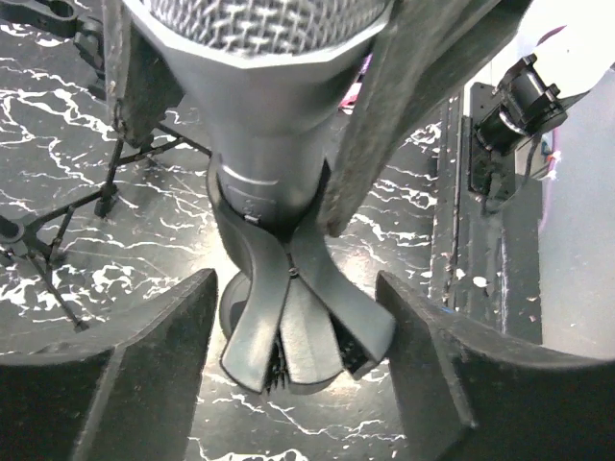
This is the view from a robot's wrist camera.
[request] The stand located at (20,240): left or right of the hand?
1) left 2) right
[reply] 1
[request] How far must the end effector move forward until its tips are level with the stand located at (20,240)?
1) 0.130 metres 2) 0.071 metres
[reply] 1
